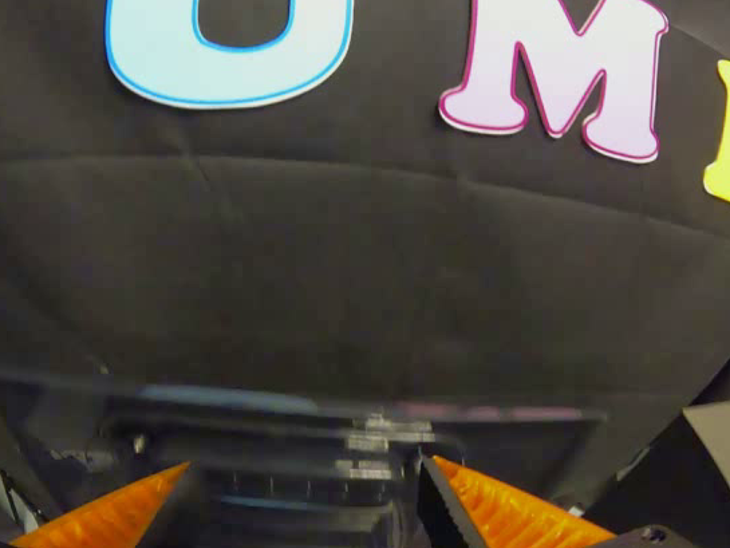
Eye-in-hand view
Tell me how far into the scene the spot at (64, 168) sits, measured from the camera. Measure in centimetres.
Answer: 43.2 centimetres
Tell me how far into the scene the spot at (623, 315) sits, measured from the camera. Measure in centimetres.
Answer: 66.8 centimetres
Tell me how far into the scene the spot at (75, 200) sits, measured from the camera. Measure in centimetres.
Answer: 45.4 centimetres
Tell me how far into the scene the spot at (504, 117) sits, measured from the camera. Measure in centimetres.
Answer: 50.0 centimetres
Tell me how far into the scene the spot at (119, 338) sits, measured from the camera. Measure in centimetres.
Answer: 55.2 centimetres
